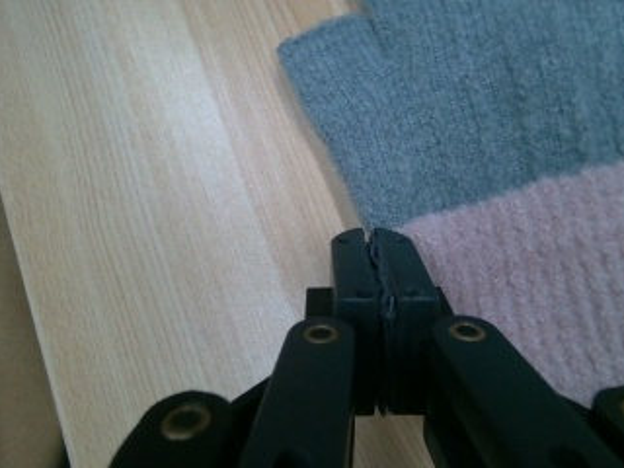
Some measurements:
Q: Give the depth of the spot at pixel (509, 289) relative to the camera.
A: 86 mm.
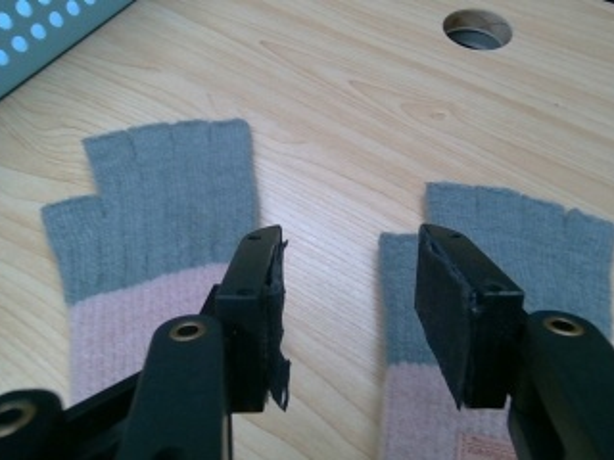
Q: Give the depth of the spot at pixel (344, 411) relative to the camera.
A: 173 mm.
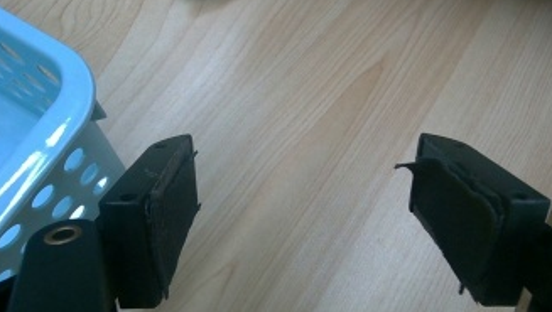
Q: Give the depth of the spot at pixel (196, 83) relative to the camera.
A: 201 mm.
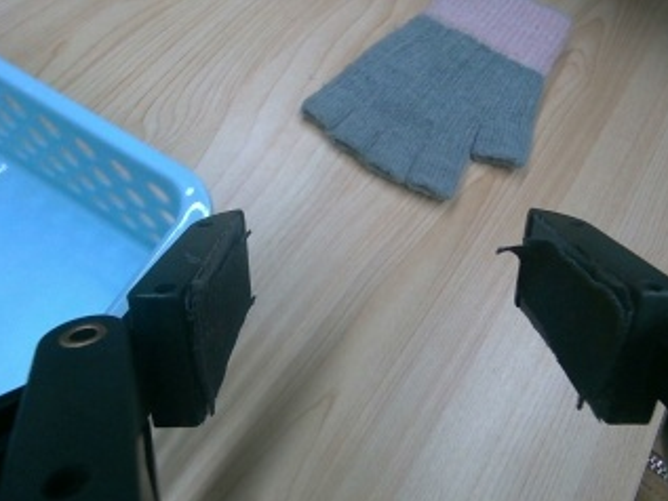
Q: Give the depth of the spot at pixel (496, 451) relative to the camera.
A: 185 mm.
